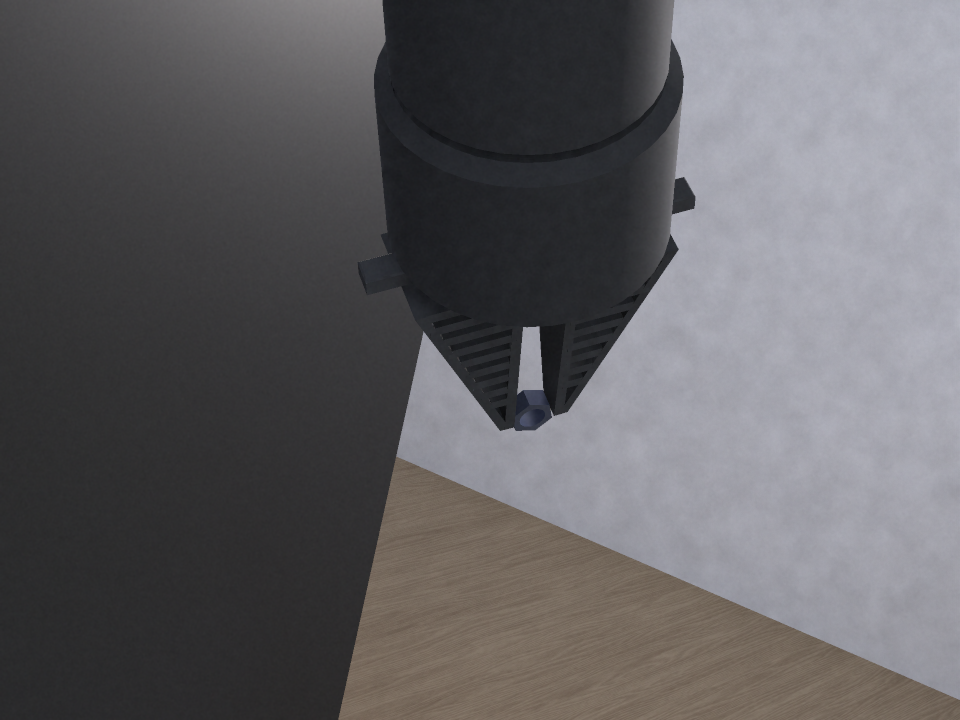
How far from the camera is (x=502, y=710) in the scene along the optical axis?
246.3 cm

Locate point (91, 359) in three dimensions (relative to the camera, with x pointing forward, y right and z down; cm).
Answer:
(72.7, -15.9, 0.0)

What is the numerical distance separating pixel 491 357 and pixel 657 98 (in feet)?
0.364

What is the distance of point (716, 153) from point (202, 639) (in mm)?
2183

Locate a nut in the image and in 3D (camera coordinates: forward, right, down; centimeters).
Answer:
[531,410], at (58.7, 1.7, 1.7)

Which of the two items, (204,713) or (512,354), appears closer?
(512,354)

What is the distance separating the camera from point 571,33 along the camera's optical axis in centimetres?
40.9

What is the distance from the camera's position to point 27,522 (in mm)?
732

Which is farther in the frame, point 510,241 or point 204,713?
point 204,713

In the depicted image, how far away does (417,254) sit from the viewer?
1.581 ft

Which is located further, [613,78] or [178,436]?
[178,436]

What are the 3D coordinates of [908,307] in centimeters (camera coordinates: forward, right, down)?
(278.4, 67.2, -8.2)

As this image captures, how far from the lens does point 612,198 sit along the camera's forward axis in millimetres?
453

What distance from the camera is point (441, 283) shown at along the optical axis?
482 mm

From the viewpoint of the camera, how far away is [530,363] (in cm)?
314.6

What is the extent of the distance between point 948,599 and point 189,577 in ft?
7.221

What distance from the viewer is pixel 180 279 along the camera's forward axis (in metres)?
0.749

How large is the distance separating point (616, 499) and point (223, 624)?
89.68 inches
